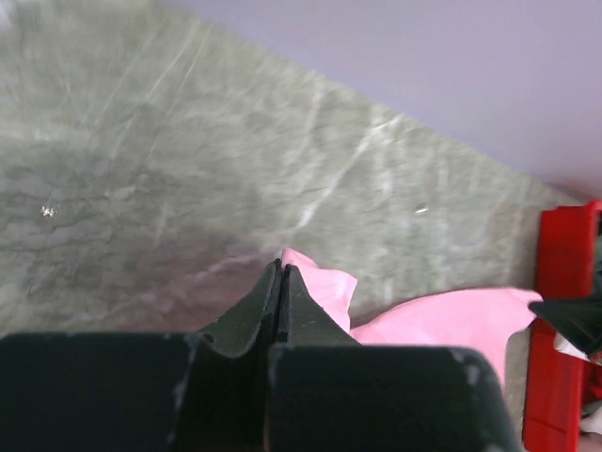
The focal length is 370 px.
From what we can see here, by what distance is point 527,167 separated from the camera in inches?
20.65

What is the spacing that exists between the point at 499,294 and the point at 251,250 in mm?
391

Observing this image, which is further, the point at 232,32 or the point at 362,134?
the point at 362,134

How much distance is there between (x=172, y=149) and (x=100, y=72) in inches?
2.25

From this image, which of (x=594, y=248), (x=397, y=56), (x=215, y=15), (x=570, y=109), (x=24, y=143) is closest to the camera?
(x=24, y=143)

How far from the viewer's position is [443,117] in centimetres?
37.5

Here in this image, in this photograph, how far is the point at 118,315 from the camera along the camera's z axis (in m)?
0.220

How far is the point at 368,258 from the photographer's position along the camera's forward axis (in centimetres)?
35.4

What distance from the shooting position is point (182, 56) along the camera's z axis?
0.771ft

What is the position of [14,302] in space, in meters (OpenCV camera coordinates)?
(-0.148, 0.038, 0.189)

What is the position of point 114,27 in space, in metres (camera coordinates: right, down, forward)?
(-0.107, -0.116, 0.210)

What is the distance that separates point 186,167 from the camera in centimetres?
24.1

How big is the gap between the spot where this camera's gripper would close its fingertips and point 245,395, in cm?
9.6

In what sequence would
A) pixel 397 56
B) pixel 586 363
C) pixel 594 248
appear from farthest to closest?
pixel 594 248 > pixel 586 363 > pixel 397 56

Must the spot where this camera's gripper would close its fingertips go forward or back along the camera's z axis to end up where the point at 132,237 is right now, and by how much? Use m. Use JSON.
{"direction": "forward", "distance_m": 0.073}

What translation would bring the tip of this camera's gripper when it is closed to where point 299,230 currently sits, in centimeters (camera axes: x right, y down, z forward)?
(0.6, -1.6, 15.1)

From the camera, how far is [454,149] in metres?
0.438

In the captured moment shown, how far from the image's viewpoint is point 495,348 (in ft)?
1.663

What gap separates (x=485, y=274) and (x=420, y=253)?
160 mm

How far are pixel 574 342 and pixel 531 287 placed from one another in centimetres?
15.6

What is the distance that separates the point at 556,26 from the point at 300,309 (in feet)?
0.806

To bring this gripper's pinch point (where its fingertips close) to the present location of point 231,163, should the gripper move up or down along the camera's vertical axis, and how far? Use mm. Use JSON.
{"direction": "up", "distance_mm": 64}

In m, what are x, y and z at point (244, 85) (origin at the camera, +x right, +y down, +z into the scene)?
(-0.040, -0.102, 0.263)

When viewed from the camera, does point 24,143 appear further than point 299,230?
No

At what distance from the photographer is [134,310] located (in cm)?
22.5

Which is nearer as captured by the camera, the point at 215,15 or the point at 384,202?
the point at 215,15

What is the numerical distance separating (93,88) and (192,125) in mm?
59
